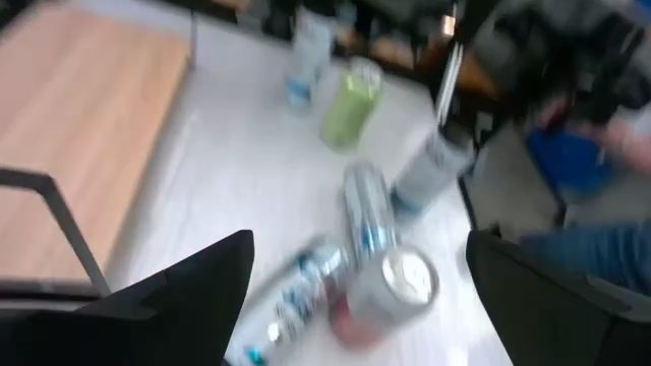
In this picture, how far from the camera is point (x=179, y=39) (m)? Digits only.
0.493
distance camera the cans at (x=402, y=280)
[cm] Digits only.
26.9
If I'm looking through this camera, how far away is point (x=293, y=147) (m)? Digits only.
0.498
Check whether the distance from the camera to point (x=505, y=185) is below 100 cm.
no
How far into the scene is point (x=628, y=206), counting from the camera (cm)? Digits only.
205.9
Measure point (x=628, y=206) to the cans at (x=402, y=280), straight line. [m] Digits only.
2.563
